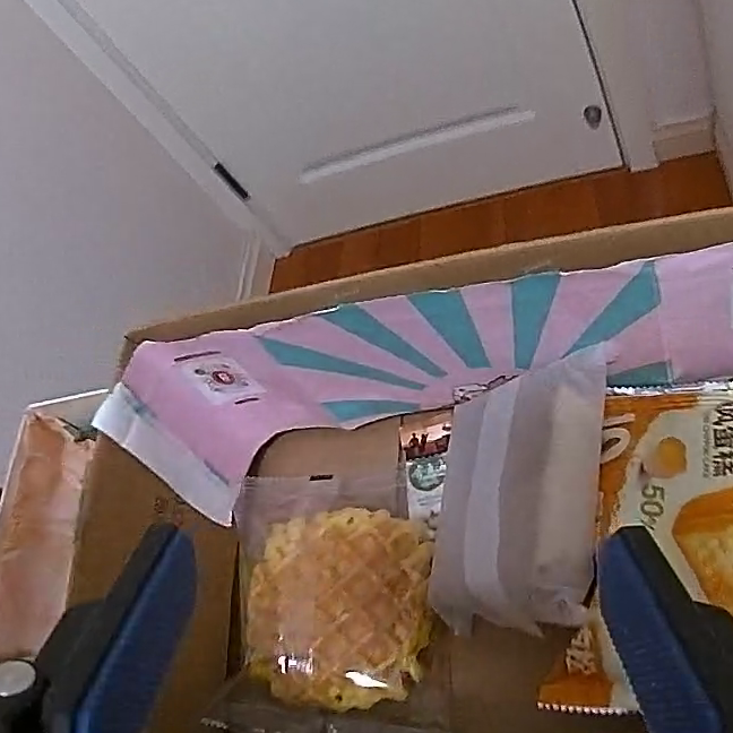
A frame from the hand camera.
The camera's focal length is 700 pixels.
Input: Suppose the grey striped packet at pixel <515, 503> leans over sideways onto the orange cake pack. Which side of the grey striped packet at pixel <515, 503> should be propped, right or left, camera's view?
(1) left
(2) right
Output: (2) right
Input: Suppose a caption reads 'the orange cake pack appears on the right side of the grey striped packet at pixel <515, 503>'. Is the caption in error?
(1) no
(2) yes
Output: (1) no
